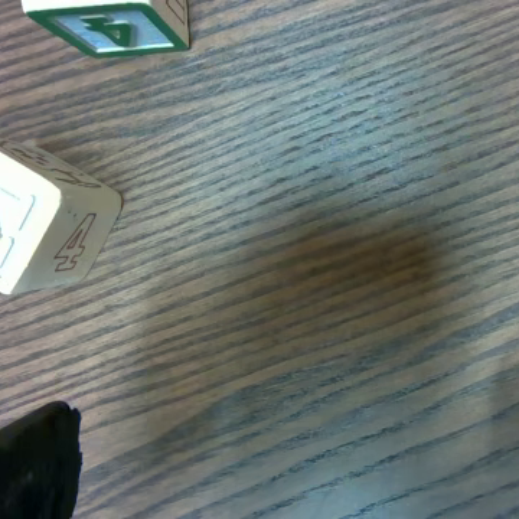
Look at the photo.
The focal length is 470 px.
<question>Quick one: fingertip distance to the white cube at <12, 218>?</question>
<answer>about 3.4 inches</answer>
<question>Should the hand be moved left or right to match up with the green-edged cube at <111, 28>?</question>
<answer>left</answer>
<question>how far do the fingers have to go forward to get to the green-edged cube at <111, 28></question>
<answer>about 2.3 inches</answer>
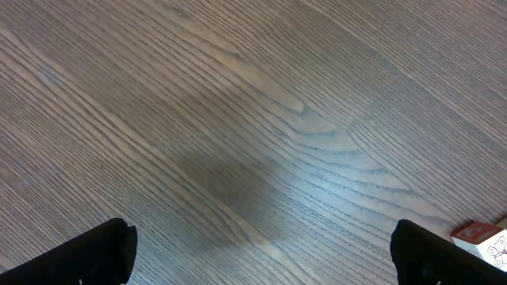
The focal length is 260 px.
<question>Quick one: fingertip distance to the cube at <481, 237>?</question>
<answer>about 9.6 inches</answer>
